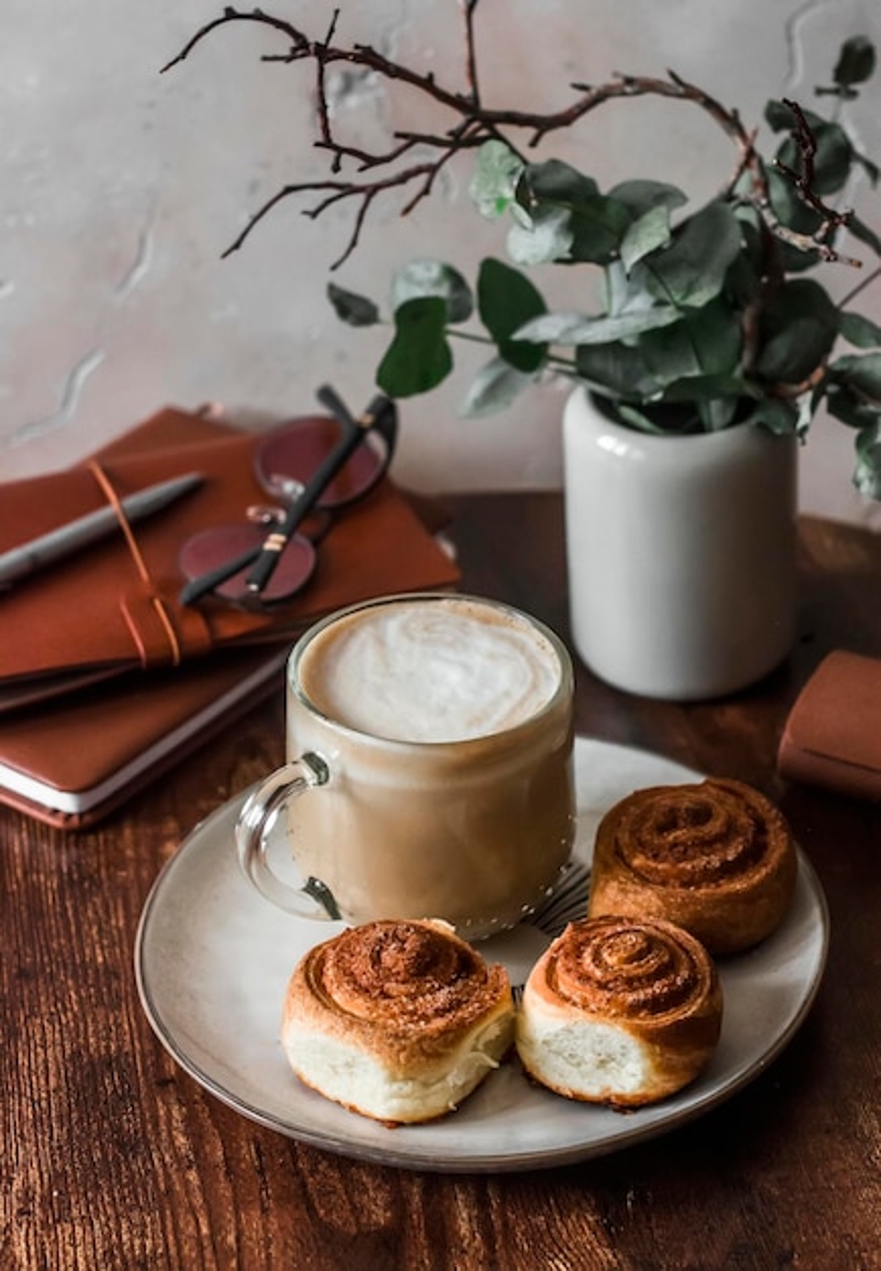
viewer distance to the cinnamon roll at (396, 1020) (millimeters)	721
lens-to-glass mug at (419, 768) distance (millimeters)	766
the white ceramic vase at (681, 555) depth (millimeters)	913
further back: the eyeglasses at (301, 508) or the white ceramic plate at (508, 1117)	eyeglasses
range to the spot at pixel (130, 199) (millimeters)	1092
